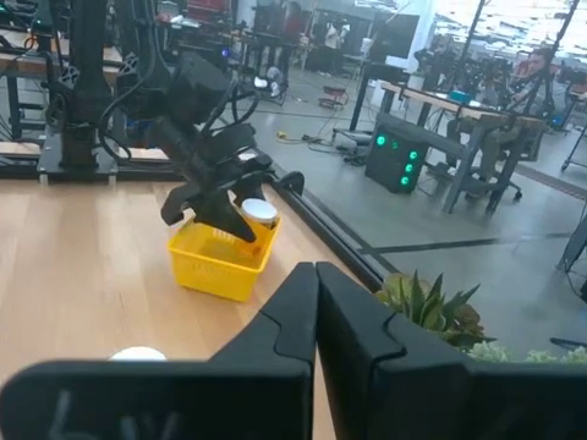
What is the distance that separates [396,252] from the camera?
8.916ft

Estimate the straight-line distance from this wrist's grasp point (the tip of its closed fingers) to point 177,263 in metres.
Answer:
0.356

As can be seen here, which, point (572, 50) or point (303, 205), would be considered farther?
point (572, 50)

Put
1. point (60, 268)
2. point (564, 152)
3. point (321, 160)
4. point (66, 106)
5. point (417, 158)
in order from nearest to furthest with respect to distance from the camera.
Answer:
point (60, 268), point (66, 106), point (417, 158), point (321, 160), point (564, 152)

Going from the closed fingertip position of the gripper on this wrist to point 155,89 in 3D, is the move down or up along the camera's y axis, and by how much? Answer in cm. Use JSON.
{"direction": "up", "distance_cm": 18.4}

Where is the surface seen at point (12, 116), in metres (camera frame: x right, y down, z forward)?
(-1.751, -0.645, 2.304)

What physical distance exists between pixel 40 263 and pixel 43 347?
0.143 m

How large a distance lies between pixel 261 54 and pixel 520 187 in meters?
3.484

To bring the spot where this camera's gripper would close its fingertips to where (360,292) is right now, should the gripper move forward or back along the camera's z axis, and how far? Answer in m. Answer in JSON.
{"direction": "back", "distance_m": 0.025}

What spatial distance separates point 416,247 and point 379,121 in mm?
1618

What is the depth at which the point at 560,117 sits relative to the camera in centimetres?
469.8

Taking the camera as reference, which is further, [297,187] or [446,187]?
[446,187]

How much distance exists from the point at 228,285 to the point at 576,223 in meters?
4.732

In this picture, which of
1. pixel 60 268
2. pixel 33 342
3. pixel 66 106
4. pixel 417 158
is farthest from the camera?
pixel 417 158

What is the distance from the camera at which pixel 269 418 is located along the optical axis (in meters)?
0.032

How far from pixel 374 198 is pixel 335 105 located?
2.010 m

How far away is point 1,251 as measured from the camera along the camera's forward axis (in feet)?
1.471

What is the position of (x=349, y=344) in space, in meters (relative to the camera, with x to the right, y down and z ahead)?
(0.010, 0.022, 0.070)

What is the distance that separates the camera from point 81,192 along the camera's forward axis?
627 mm

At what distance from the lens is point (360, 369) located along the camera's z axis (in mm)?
65

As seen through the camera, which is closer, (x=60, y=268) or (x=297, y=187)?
(x=60, y=268)

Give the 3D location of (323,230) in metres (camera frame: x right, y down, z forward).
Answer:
(0.049, 0.017, 0.661)

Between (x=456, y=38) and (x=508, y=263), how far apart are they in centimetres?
245.5

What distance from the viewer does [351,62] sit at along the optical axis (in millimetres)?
4750

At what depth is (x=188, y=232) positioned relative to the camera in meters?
0.480

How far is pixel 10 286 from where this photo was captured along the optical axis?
401mm

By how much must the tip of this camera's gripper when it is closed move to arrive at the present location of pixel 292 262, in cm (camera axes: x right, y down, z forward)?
(-0.6, 4.4, 46.6)
